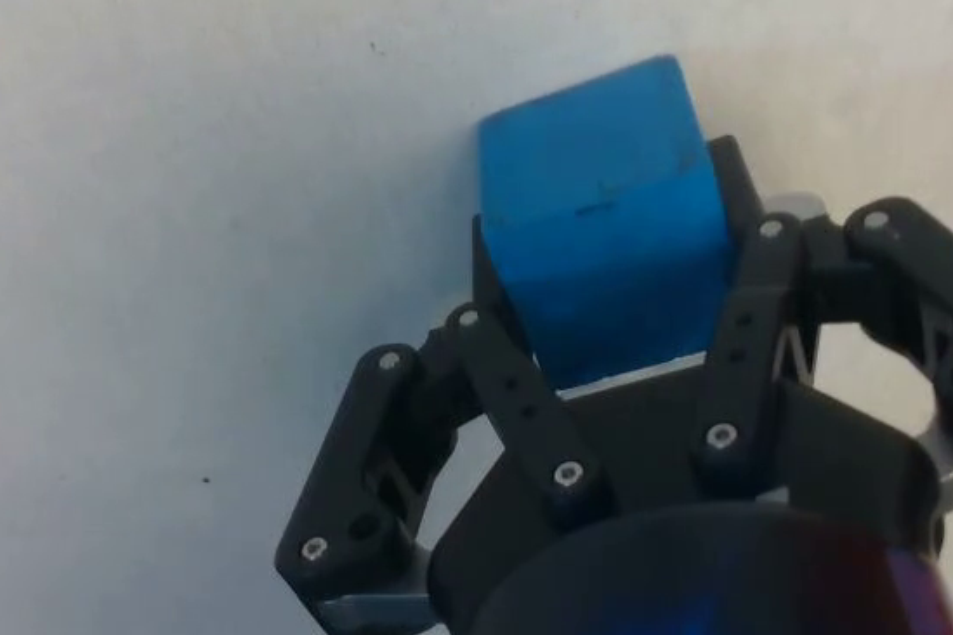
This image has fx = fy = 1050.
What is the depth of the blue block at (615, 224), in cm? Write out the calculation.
Real span ≈ 4.7 cm
Opposite edges: (495, 265), (717, 191)
Span in pixels = sqrt((717 - 495)^2 + (265 - 191)^2) = 234 px
Distance = focal length * real span / span in pixels = 1050 * 4.7 / 234 = 21.1 cm
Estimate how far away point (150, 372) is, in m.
0.31
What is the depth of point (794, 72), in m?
0.25
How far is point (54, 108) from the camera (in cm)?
25.1
